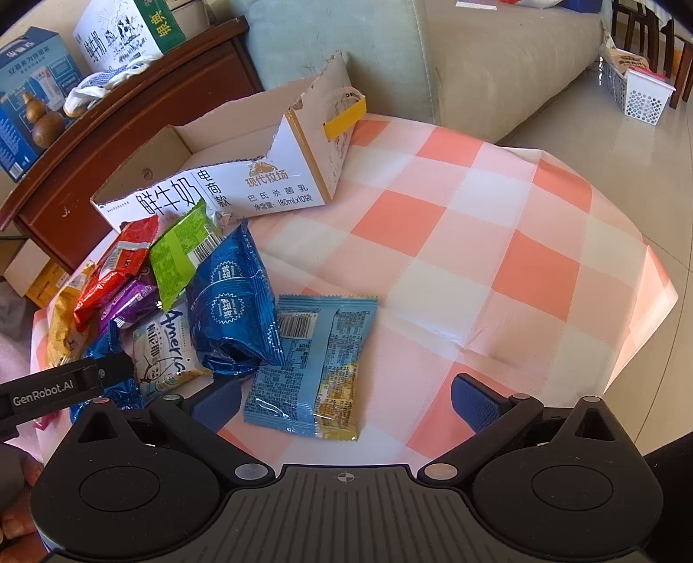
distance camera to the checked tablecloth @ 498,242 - 0.21 meters
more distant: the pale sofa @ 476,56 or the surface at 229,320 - The pale sofa @ 476,56
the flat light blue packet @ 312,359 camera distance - 0.18 meters
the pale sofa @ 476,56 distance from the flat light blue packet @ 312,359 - 0.47 meters
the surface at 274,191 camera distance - 0.24 meters
